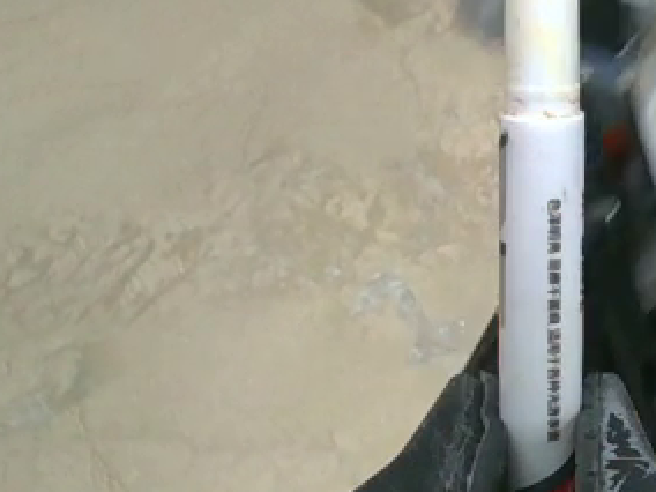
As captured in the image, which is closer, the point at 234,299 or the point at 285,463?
the point at 285,463

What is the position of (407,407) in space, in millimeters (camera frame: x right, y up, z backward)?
(37, -74, -463)

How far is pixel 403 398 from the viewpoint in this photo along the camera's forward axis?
0.465 meters

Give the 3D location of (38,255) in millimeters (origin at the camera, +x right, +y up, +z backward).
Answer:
(-121, -4, -482)

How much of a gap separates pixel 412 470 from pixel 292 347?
0.369 m

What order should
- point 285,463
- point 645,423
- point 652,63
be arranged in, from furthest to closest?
point 285,463, point 645,423, point 652,63

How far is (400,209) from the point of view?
530 millimetres

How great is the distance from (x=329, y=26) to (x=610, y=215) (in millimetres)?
415

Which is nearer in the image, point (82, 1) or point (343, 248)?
point (343, 248)

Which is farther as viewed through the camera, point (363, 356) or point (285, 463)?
point (363, 356)

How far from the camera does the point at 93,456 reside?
0.432 meters

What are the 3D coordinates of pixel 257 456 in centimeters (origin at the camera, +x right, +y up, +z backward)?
(-2.7, -8.8, -44.0)

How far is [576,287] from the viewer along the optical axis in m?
0.111

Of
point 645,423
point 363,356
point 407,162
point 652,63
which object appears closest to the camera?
point 652,63

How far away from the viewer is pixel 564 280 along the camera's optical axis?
0.110 meters

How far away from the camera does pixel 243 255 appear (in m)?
0.498

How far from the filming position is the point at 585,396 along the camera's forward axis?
13.0cm

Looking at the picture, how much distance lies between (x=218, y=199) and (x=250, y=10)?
0.140m

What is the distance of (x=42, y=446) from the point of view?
43.1 cm

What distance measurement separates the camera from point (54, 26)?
22.18 inches

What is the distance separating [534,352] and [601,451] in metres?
0.014

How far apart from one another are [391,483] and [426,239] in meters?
0.423
